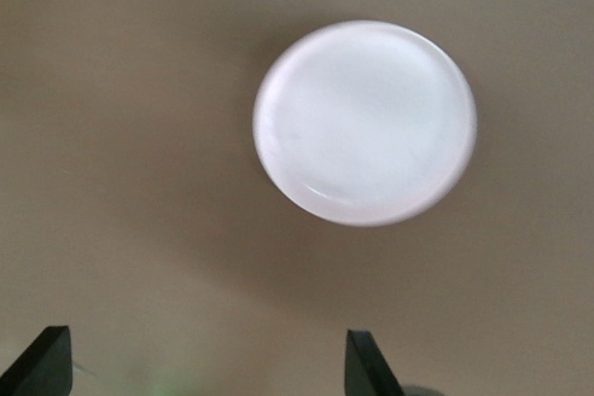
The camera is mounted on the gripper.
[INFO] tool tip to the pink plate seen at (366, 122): 11.9 in
